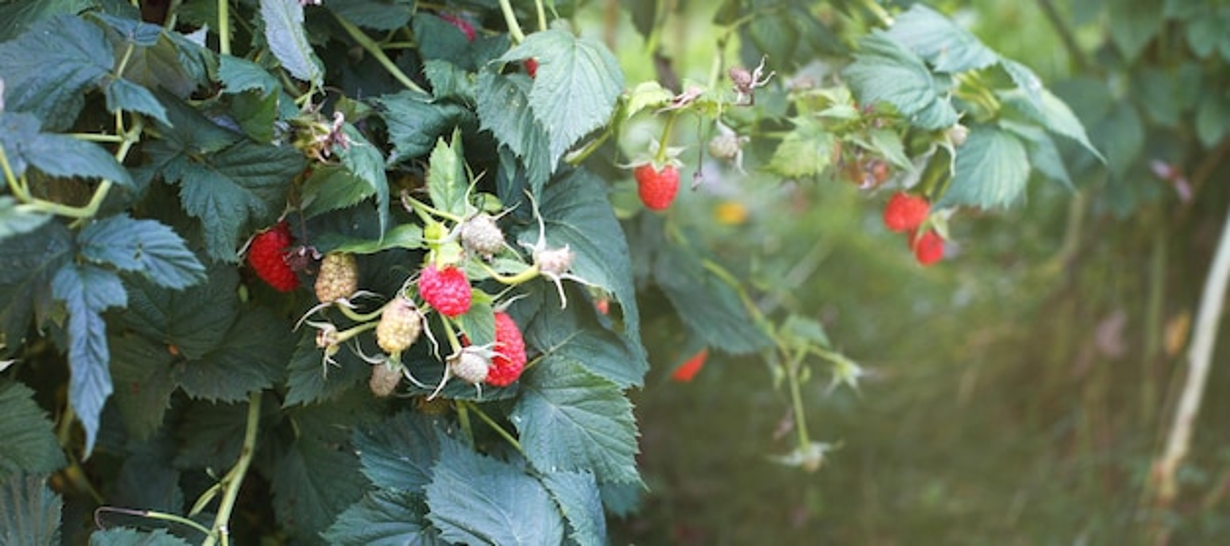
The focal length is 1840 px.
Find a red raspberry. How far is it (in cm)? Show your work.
Location: (505, 352)
Edge pixels: (503, 385), (507, 315)
Span in pixels = √((507 - 503)² + (385 - 315)²) = 70 px
Actual span ≈ 2.3 cm
Distance from the camera = focal length · actual span / span in pixels = 1840 · 2.3 / 70 = 60.5 cm
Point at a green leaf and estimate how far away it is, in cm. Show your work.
Location: (89, 338)
Edge pixels: (87, 264), (89, 452)
Span in pixels = √((89 - 87)² + (452 - 264)²) = 188 px
Actual span ≈ 5.3 cm
Distance from the camera = focal length · actual span / span in pixels = 1840 · 5.3 / 188 = 51.9 cm
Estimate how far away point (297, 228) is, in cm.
61.0
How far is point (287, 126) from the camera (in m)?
0.595
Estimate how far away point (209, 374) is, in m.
0.643
